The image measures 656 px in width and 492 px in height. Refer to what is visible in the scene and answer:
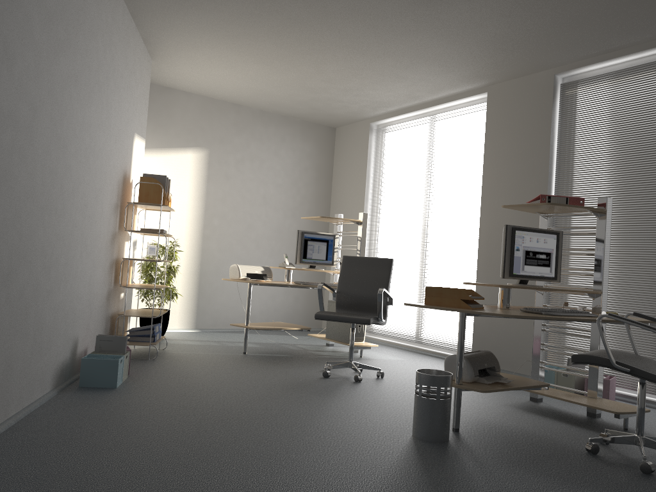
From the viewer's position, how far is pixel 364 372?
5.13 meters

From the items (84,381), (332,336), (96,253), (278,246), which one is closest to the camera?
(84,381)

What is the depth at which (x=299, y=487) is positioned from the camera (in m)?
2.38

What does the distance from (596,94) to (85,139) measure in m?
4.35

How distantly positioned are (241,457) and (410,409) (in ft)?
5.02

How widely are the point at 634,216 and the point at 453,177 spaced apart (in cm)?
225

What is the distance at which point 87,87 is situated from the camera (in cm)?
386

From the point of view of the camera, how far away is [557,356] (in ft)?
17.3

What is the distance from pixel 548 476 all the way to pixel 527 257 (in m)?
1.68

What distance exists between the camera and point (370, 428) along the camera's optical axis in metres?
3.34

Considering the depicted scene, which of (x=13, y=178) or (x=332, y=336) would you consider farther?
(x=332, y=336)

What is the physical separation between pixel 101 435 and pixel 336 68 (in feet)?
14.1

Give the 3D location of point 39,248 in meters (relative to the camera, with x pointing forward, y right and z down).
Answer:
(3.20, -1.62, 0.01)

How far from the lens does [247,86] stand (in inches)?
264

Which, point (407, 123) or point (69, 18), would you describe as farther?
point (407, 123)

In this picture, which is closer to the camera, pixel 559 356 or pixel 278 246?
pixel 559 356

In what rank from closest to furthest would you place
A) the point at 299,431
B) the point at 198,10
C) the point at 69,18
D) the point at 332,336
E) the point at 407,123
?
the point at 299,431, the point at 69,18, the point at 198,10, the point at 332,336, the point at 407,123

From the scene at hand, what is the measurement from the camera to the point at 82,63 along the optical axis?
3722 mm

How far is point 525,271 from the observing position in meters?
3.99

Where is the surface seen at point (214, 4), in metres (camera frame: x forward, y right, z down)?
(4.61, -0.92, -1.96)

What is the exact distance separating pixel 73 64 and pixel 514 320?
14.5ft

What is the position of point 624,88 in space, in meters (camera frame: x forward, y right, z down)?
(4.96, 2.59, -1.37)

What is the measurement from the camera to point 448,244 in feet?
21.3
